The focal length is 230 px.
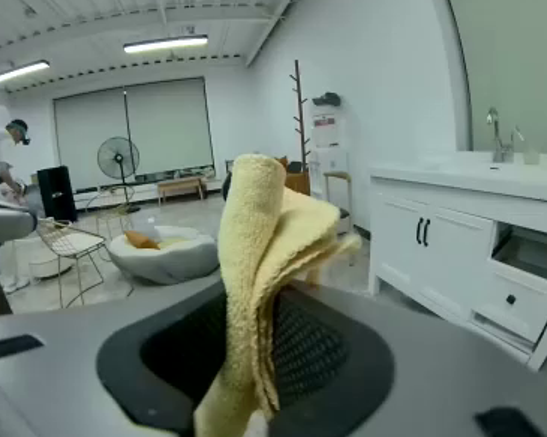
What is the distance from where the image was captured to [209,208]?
11.768 ft

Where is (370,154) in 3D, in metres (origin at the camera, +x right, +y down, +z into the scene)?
(0.816, -0.499, 1.758)

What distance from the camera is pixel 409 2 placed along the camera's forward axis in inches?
35.38

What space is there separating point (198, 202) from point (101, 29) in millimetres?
3129

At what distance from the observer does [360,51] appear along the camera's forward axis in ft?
4.791

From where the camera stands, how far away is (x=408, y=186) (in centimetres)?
94.2

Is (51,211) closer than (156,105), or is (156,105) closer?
(51,211)

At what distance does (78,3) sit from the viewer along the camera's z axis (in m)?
1.278

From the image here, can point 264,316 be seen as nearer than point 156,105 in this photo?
Yes

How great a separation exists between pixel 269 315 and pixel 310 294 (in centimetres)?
2.2

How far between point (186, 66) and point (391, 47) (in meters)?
4.083

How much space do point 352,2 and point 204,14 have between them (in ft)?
6.560

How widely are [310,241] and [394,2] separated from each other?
72.93 inches

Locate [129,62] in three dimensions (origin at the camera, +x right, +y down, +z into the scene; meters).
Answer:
(-2.811, -2.918, 3.183)

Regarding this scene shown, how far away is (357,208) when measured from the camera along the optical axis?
211.4 cm

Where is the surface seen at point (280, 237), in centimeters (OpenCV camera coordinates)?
(0.3, 0.9, 10.5)

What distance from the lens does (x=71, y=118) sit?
326.1 centimetres

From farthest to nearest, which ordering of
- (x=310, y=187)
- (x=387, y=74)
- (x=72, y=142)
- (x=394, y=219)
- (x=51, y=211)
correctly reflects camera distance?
1. (x=72, y=142)
2. (x=51, y=211)
3. (x=310, y=187)
4. (x=387, y=74)
5. (x=394, y=219)

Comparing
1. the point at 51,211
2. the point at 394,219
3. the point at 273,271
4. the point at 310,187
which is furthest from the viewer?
the point at 51,211

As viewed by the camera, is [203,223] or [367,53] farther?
[203,223]

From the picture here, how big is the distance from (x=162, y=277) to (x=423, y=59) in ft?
7.540

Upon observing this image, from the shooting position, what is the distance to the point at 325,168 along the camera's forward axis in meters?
2.041

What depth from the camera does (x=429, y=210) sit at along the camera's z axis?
2.856ft
